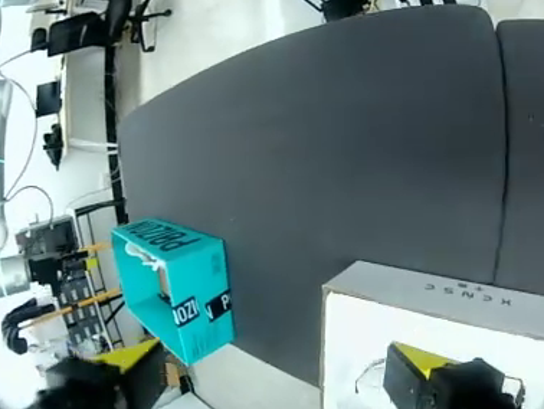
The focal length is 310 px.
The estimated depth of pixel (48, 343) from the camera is 98.3 in.
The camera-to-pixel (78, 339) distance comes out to 96.1 in.
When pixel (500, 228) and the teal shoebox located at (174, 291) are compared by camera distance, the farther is the teal shoebox located at (174, 291).
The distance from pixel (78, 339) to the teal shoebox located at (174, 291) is 111.4 in.
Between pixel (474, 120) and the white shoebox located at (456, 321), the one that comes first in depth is the white shoebox located at (456, 321).
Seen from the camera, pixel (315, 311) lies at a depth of 21.0 in.
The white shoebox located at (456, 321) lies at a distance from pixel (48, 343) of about 150.8 in.
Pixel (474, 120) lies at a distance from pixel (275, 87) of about 13.1 in.
